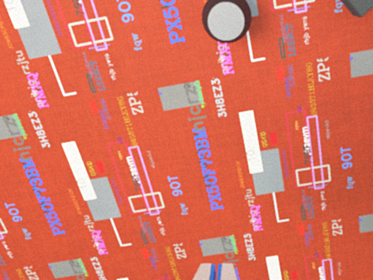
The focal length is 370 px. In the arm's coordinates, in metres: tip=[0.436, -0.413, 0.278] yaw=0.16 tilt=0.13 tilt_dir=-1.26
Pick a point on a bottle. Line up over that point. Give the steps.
Bottle: pixel (226, 19)
Going straight down, the gripper lands at: (227, 71)
Gap right in the image: about 0.002 m
Gap up in the image: about 0.070 m
Image right, in the arm's axes = (cos(yaw), sin(yaw)) = (cos(0.16), sin(0.16)) = (0.987, 0.159)
Image up, in the arm's axes = (-sin(yaw), cos(yaw)) = (-0.159, 0.987)
Move = gap right * image right + gap up * image up = 0.002 * (0.987, 0.159) + 0.070 * (-0.159, 0.987) = (-0.009, 0.069) m
Goal = tip + move = (0.436, -0.413) + (-0.009, 0.069) = (0.427, -0.344) m
Distance to move = sqrt((-0.009)^2 + 0.069^2) = 0.070 m
Lined up before moving (within 0.02 m)? 0.070 >= 0.02, so no
